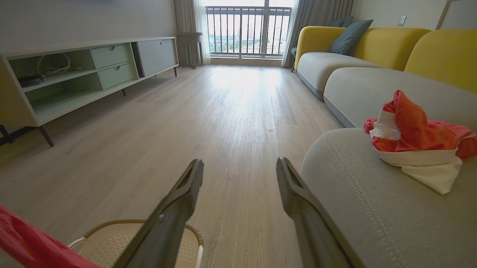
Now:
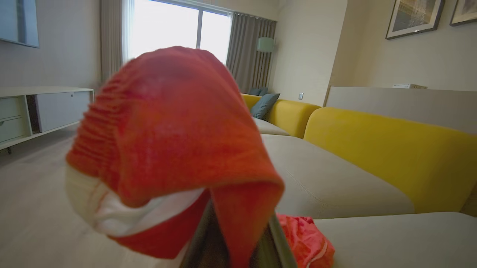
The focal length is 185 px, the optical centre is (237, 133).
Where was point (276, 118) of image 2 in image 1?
[365, 52]
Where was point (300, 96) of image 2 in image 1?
[402, 21]
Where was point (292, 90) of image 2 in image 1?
[389, 15]
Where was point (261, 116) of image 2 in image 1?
[345, 50]
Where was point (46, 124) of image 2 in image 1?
[146, 70]
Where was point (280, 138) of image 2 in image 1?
[374, 70]
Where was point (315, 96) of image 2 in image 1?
[425, 19]
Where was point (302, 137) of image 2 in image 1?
[402, 69]
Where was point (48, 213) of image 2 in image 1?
[166, 133]
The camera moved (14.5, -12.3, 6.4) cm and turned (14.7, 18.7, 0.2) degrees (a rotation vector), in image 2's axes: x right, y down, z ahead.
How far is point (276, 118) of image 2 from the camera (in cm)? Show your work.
In image 1: (365, 52)
Lens distortion: small
With the camera's turn undone = (365, 52) rotated by (-14.7, -18.7, -0.2) degrees = (285, 111)
Parallax in x = 285 - 276 = 9 px, too small to triangulate
Depth by eye ~ 232.0 cm
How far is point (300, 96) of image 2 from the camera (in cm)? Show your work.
In image 1: (402, 21)
Lens distortion: too large to triangulate
Depth by eye ~ 253.9 cm
